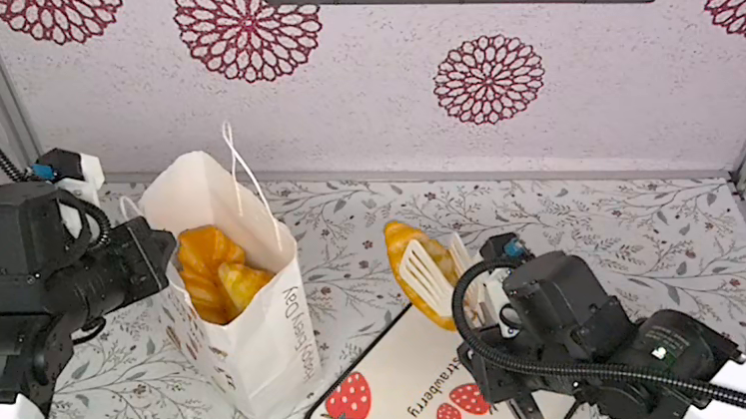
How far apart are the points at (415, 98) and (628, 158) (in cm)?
39.7
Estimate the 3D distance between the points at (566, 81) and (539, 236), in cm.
24.5
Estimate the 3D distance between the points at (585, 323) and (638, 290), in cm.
59.4
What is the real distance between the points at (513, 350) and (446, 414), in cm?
33.3
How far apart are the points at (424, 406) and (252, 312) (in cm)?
32.7
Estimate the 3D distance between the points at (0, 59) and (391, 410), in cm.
75.9
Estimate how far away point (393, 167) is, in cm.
127.7
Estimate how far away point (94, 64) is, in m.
1.11
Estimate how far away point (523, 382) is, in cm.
65.6
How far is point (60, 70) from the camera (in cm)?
111.7
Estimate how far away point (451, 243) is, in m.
0.83
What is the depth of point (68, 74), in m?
1.12
